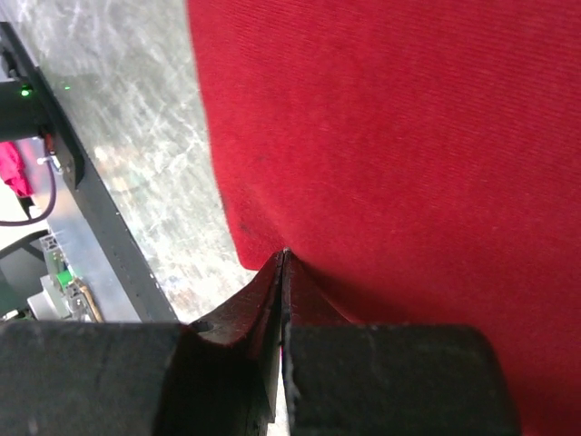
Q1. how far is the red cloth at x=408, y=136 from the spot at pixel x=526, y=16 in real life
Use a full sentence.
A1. Going straight from the spot at pixel x=526, y=16 to the red cloth at x=408, y=136 covers 2.8 cm.

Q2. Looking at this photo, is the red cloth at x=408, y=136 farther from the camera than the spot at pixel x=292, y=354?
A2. Yes

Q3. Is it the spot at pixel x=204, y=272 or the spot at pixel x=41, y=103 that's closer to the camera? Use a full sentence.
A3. Between the spot at pixel x=204, y=272 and the spot at pixel x=41, y=103, the one that comes first in depth is the spot at pixel x=204, y=272.

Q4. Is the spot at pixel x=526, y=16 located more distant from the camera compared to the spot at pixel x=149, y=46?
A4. No

